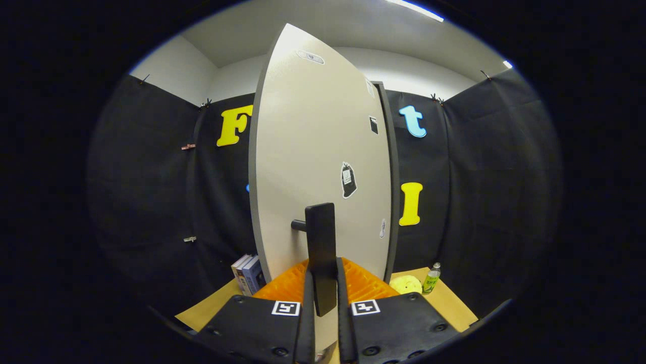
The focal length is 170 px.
(1) I need the actual distance from the spot at pixel (452, 225) to the small green bottle @ (431, 278), not the on-screen one.
Solution: Around 62.0 cm, point to point.
(2) What's the depth of the small green bottle @ (431, 278) in this frame?
Solution: I'd estimate 52.4 cm.
(3) Please report the distance between the lens and the spot at pixel (231, 93).
Solution: Roughly 94.3 cm from the viewpoint.
(4) Find the distance between the spot at pixel (436, 237) and the camera.
Solution: Estimated at 98.5 cm.
(5) How far does the camera sit from the spot at pixel (452, 225)?
Solution: 92.5 cm or so.
(6) How far off is the spot at pixel (230, 148) from whoever took this picture?
Solution: About 89.3 cm from the camera.
(7) How far is the spot at pixel (434, 227) from me, looking through this camera?
Solution: 98.4 cm, roughly.
